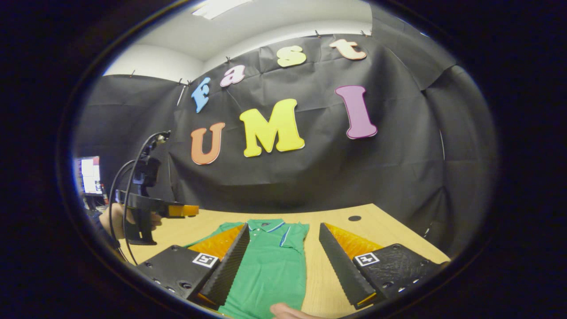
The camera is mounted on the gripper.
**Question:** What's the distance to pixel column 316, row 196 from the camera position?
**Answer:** 26.3 inches

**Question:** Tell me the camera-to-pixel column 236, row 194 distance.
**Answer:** 30.5 inches

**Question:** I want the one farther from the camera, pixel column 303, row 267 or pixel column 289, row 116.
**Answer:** pixel column 289, row 116

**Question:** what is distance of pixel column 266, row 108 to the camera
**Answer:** 29.0 inches

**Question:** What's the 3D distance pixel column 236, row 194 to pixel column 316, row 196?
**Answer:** 17.9 inches

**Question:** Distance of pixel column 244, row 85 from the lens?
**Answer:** 30.8 inches

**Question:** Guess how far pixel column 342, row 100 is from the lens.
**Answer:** 23.6 inches

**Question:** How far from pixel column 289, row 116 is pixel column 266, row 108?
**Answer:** 6.0 inches

